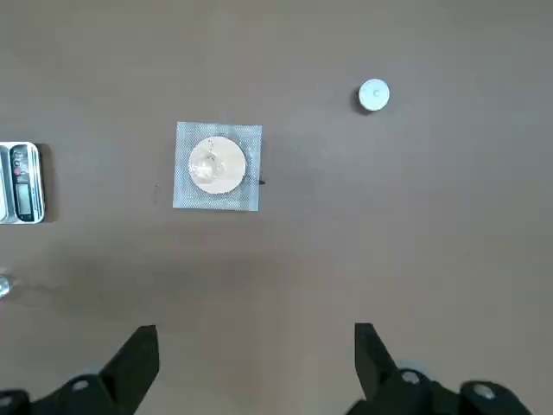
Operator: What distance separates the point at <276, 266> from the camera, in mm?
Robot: 633 millimeters
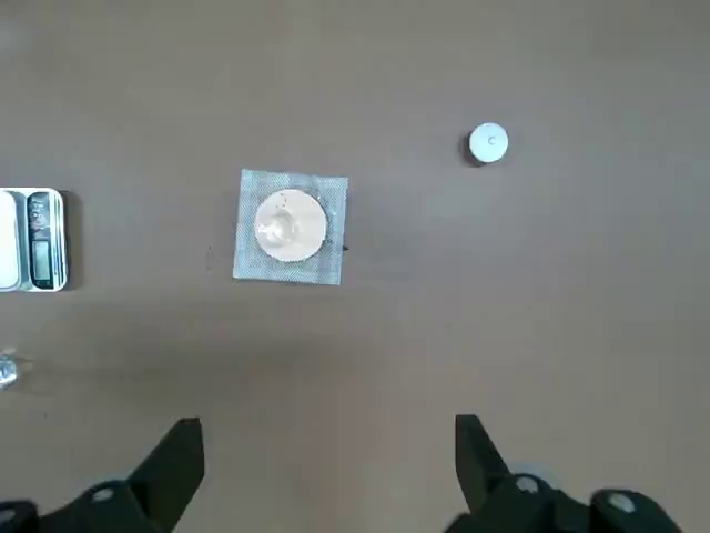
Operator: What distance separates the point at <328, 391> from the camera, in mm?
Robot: 643 millimeters
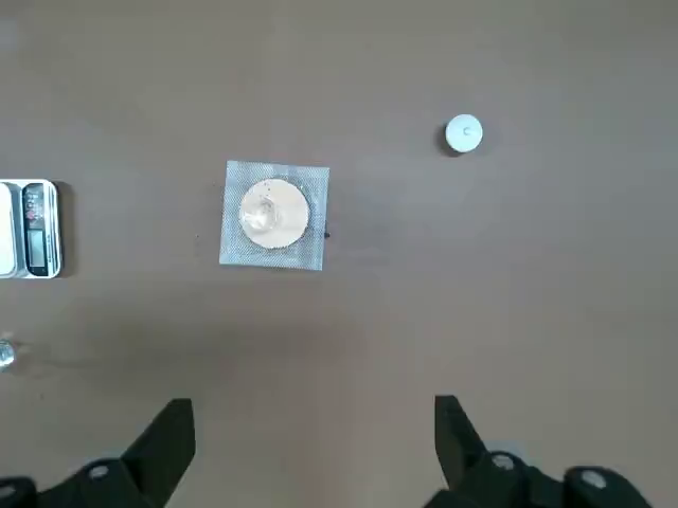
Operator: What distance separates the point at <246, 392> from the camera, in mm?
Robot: 646 millimeters
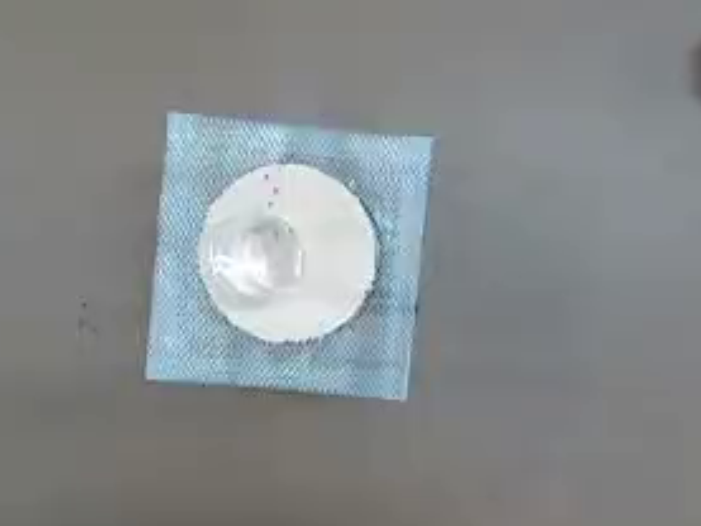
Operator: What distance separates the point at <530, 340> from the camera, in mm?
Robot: 587 millimeters
